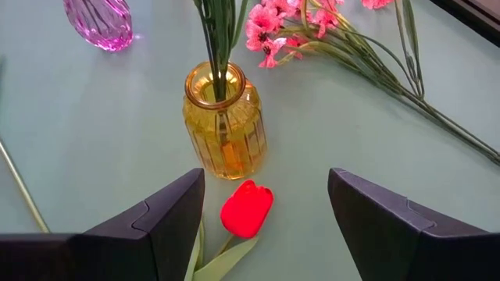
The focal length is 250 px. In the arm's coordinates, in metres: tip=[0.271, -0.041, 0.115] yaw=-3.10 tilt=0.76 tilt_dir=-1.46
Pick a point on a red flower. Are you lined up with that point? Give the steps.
Red flower: pixel (246, 208)
Where the gripper would land if lowered straight down: (270, 215)
Gap right in the picture: about -0.021 m
Gap up in the picture: about 0.004 m
Picture right, in the arm's axes = (cos(yaw), sin(yaw)) = (cos(-3.10), sin(-3.10)) = (-0.999, -0.042)
Picture up, in the arm's axes = (-sin(yaw), cos(yaw)) = (0.042, -0.999)
Move = gap right * picture right + gap up * picture up = -0.021 * (-0.999, -0.042) + 0.004 * (0.042, -0.999) = (0.021, -0.003) m
New position = tip + move = (0.271, -0.041) + (0.021, -0.003) = (0.292, -0.044) m
Length of the move = sqrt(0.021^2 + (-0.003)^2) = 0.021 m
Lined up (within 0.02 m)? 0.021 >= 0.02, so no
